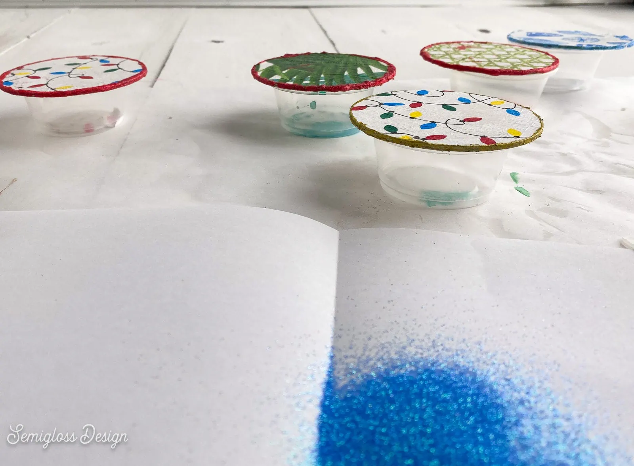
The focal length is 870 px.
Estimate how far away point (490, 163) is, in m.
0.39
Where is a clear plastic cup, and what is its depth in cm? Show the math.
Position in the image: (437, 174)
Edges: (379, 170), (497, 178)
Size in the image = √((497 - 379)² + (178 - 170)²) = 118 px
True size ≈ 5.4 cm
Distance from the camera = focal length · true size / size in the image = 870 · 5.4 / 118 = 39.8 cm
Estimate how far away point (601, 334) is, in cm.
33.1
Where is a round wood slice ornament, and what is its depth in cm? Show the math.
Position in the image: (445, 120)
Edges: (350, 114), (542, 127)
Size in the image = √((542 - 350)² + (127 - 114)²) = 192 px
True size ≈ 8.8 cm
Distance from the camera = focal length · true size / size in the image = 870 · 8.8 / 192 = 39.9 cm
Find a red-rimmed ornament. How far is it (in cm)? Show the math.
Position in the image: (321, 88)
Edges: (255, 79), (393, 77)
Size in the image = √((393 - 255)² + (79 - 77)²) = 138 px
True size ≈ 7.6 cm
Distance from the camera = focal length · true size / size in the image = 870 · 7.6 / 138 = 47.9 cm
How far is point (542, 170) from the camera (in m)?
0.44
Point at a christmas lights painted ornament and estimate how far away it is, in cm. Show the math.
Position in the image: (443, 142)
Edges: (352, 121), (536, 138)
Size in the image = √((536 - 352)² + (138 - 121)²) = 185 px
True size ≈ 8.5 cm
Distance from the camera = focal length · true size / size in the image = 870 · 8.5 / 185 = 40.0 cm
